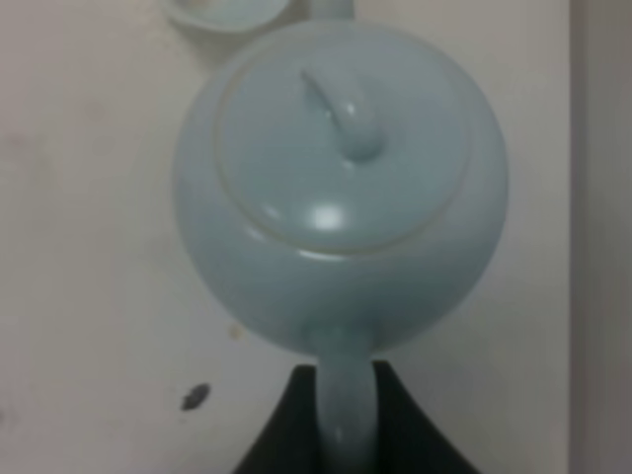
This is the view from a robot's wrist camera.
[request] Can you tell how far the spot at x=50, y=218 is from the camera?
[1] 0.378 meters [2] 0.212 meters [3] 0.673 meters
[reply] [2]
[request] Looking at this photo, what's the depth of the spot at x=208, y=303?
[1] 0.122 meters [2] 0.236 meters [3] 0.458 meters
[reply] [2]
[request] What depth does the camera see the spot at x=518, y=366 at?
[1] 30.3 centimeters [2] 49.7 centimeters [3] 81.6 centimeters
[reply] [1]
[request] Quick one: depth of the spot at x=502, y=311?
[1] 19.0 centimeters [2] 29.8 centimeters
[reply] [2]
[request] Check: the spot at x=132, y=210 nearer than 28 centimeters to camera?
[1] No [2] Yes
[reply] [2]
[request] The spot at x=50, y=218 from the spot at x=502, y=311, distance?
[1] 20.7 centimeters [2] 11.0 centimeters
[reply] [1]
